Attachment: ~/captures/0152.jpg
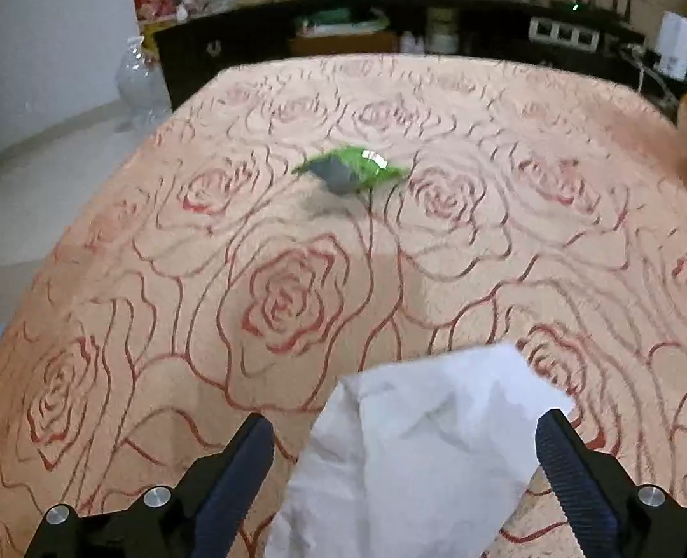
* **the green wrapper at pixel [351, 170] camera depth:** 24.2 centimetres
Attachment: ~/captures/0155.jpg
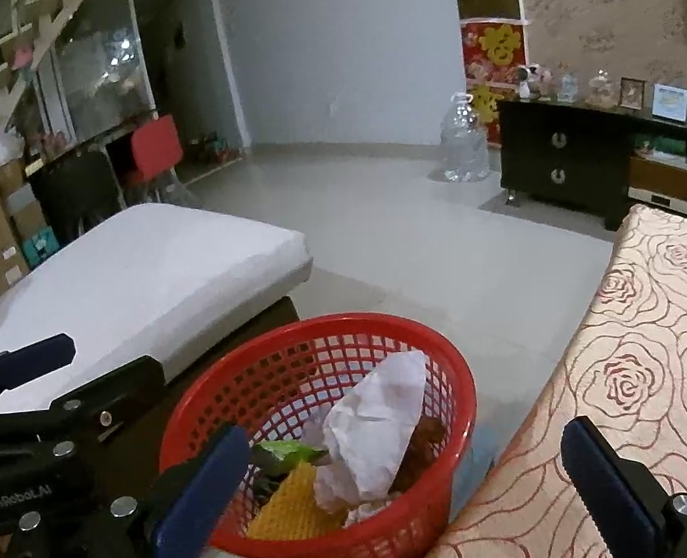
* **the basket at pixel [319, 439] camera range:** 31.9 centimetres
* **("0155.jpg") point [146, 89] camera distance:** 287.5 centimetres
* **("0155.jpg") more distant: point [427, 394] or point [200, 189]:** Point [200, 189]
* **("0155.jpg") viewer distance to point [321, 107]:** 267.1 centimetres
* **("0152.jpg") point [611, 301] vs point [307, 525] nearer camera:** Point [307, 525]
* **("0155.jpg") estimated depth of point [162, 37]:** 374.9 centimetres
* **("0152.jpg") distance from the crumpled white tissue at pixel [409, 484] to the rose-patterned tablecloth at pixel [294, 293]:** 11.8 centimetres
